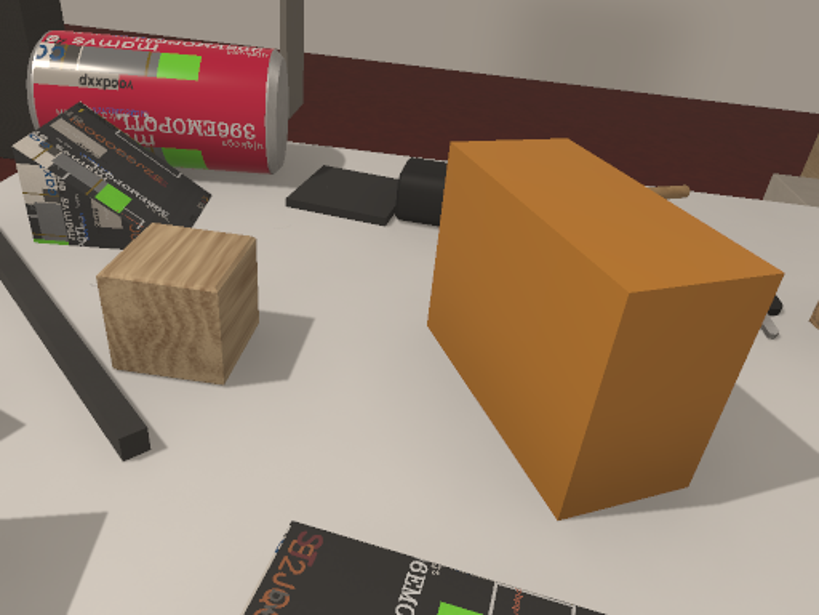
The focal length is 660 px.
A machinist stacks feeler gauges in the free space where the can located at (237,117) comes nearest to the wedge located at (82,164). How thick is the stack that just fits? about 0.6 cm
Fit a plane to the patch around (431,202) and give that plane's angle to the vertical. about 0 deg
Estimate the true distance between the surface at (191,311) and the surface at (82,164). about 12.9 cm
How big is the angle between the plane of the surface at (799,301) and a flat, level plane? about 0 deg
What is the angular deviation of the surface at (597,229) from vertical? about 90 deg
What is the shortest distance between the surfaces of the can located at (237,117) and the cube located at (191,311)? about 12.0 cm
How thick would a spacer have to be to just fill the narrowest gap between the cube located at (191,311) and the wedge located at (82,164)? about 4.7 cm
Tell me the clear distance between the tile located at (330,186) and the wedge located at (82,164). about 3.9 cm
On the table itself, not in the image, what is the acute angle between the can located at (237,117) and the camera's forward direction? about 84 deg
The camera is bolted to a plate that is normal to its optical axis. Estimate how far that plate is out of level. about 58 deg
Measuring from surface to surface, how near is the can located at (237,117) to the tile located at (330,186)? about 1.7 cm
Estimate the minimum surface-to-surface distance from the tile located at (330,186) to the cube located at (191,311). about 10.4 cm
